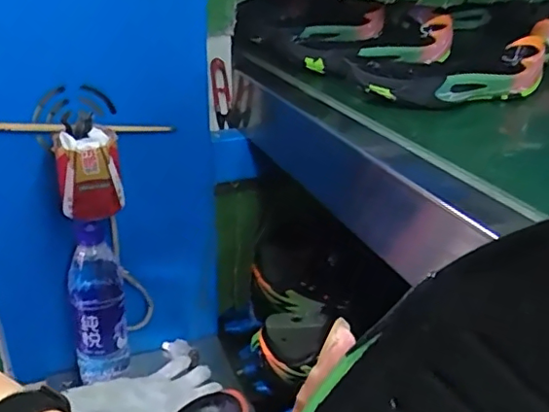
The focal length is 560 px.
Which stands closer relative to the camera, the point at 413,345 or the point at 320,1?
the point at 413,345

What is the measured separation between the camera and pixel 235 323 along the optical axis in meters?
0.896

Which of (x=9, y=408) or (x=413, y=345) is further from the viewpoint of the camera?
(x=9, y=408)

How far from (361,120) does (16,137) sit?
0.373 metres

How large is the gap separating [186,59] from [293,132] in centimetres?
20.2

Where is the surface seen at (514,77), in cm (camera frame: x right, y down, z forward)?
(25.4, -13.7, 59.6)

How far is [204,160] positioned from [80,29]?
0.253m

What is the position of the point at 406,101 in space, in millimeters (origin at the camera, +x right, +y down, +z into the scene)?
(134, -106, 570)

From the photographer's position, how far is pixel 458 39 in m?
1.072

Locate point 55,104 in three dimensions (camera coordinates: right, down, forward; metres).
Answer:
(-0.246, -0.115, 0.633)

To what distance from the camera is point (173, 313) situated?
0.806 meters

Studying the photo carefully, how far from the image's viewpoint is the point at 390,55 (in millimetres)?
709

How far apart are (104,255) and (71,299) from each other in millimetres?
66

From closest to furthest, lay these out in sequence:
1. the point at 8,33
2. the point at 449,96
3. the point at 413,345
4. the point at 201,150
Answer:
the point at 413,345, the point at 449,96, the point at 201,150, the point at 8,33

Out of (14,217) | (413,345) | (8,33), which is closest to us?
(413,345)

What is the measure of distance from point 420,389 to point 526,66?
51.0 cm

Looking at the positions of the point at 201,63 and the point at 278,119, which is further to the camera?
the point at 201,63

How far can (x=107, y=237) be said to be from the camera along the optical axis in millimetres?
672

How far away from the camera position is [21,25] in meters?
0.795

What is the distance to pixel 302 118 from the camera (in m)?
0.550

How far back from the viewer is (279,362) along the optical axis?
2.432 feet

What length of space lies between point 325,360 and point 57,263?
0.545m

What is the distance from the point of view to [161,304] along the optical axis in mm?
793
